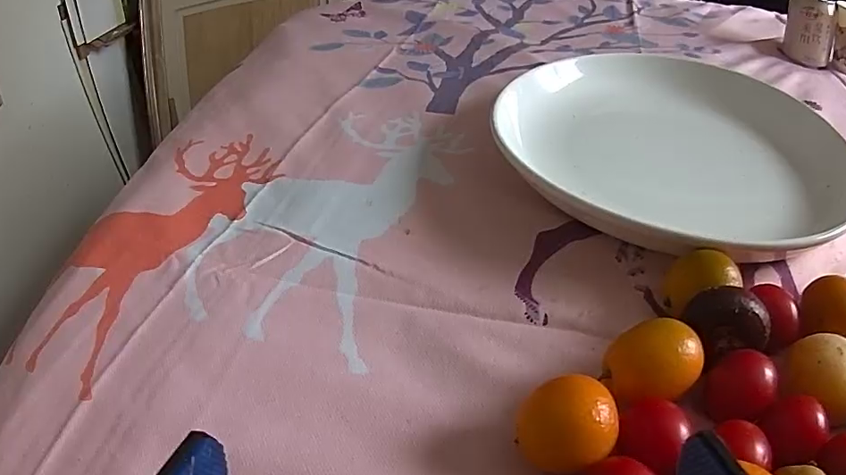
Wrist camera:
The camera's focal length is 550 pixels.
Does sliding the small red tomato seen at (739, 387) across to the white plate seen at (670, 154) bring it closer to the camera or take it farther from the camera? farther
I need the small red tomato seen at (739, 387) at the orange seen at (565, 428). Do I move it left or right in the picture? left
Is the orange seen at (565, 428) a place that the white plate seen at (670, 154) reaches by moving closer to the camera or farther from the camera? closer
